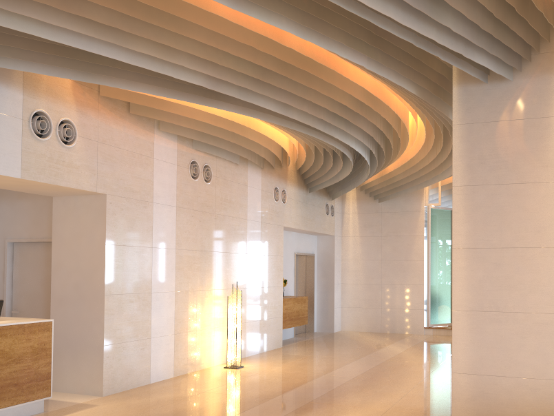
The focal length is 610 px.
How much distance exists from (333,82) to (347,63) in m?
0.29

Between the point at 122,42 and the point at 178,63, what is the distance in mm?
612

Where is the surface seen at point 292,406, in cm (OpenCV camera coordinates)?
(18, 239, 722)

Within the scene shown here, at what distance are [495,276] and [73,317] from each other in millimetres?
5307

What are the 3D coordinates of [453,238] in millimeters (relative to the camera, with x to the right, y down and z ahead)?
(1776, 309, 6111)

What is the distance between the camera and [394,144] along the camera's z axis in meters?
12.0

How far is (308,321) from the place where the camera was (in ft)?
53.0

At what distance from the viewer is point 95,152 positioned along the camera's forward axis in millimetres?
7807

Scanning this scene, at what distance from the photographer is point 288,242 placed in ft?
48.4

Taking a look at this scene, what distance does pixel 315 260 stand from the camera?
16405mm

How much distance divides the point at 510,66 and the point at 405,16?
1.80 metres

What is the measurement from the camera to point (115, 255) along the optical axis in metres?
8.06

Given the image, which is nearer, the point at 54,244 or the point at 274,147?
the point at 54,244

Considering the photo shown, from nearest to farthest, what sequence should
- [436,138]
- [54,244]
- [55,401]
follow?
[55,401], [54,244], [436,138]

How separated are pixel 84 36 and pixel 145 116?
3.24 m

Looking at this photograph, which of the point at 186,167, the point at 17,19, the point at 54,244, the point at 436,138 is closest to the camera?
the point at 17,19

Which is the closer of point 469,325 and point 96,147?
point 469,325

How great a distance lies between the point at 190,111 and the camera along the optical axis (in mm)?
8997

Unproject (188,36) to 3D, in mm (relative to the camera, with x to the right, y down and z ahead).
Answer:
(-801, -1551, 5712)

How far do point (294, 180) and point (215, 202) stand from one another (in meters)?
3.64

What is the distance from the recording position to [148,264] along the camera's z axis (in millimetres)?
8726

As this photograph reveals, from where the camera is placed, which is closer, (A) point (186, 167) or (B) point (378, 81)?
(B) point (378, 81)

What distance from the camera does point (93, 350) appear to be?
7825 millimetres
